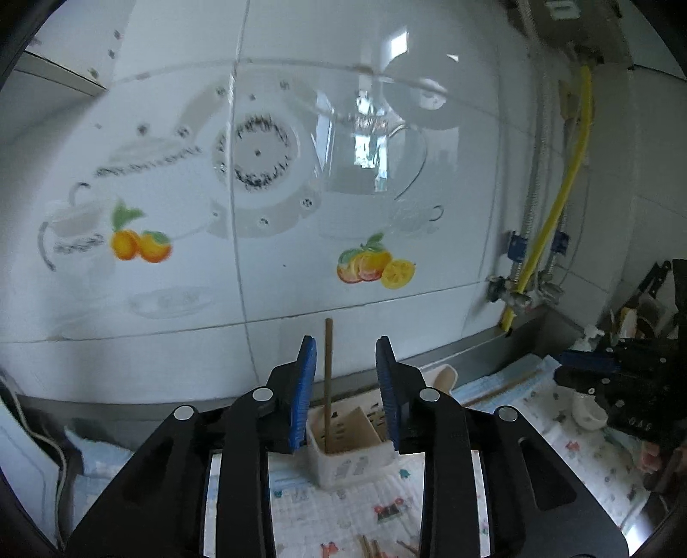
Give the pixel coordinates of any holder. If it isn't there, say 'n/a'.
=> (350, 462)
Given 4 centimetres, is the surface at (472, 418) nearer the camera than that?
=> No
The surface at (363, 394) and the surface at (506, 150): distance in centimeters? Number only.
=> 37.7
